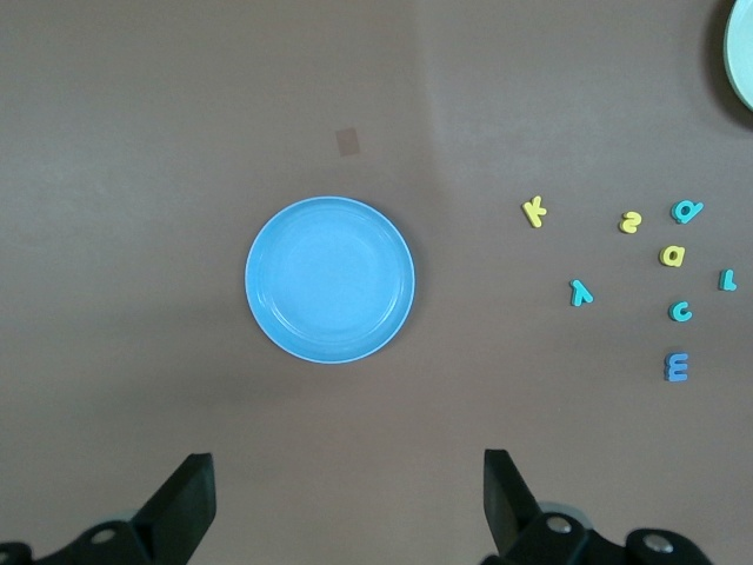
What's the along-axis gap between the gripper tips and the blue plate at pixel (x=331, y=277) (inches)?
Close to 15 in.
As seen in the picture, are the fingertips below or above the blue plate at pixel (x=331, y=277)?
The fingertips appear below the blue plate at pixel (x=331, y=277) in the picture.
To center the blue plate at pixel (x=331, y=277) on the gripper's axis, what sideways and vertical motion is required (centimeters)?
The gripper should go 5 cm left and 4 cm up.
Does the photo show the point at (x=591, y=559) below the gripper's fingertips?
Yes.
